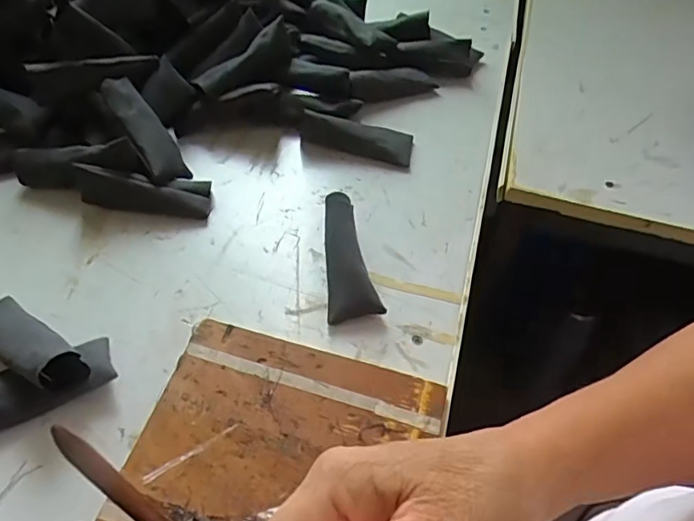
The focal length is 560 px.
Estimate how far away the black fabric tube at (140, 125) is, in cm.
47.3
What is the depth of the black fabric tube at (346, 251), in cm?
43.0
